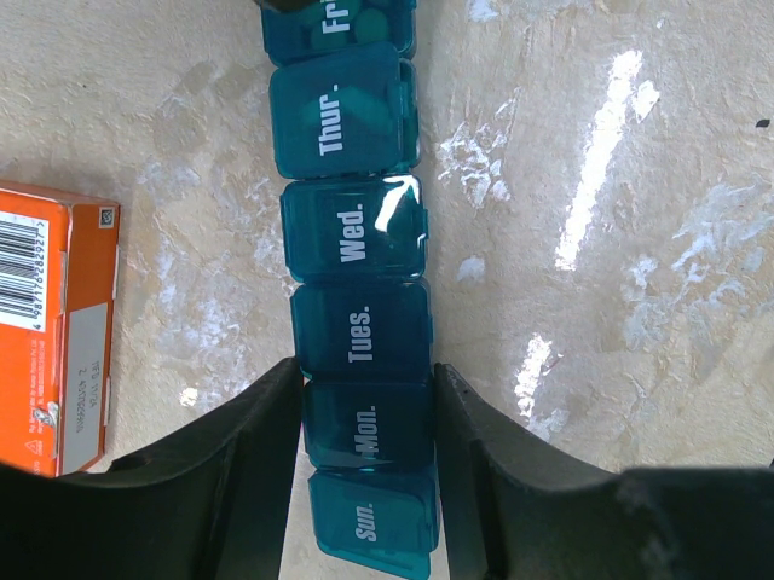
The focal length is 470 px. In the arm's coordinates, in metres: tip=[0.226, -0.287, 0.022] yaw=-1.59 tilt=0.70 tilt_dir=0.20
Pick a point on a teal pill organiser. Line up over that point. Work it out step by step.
Teal pill organiser: at (360, 303)
Where the gripper would land: (368, 371)
Error right in the image ~ 0.002 m
Error up in the image ~ 0.024 m
Image right, in the arm's axes = (cos(yaw), sin(yaw)) = (cos(-1.59), sin(-1.59)) = (-0.019, -1.000)
Image up, in the arm's axes = (-sin(yaw), cos(yaw)) = (1.000, -0.019)
Move = error right * image right + error up * image up = 0.002 * (-0.019, -1.000) + 0.024 * (1.000, -0.019) = (0.024, -0.002) m
Target = tip + move = (0.226, -0.287) + (0.024, -0.002) = (0.250, -0.289) m
Length of the move = sqrt(0.024**2 + (-0.002)**2) = 0.024 m
Already lined up (within 0.02 m)? 0.024 >= 0.02, so no
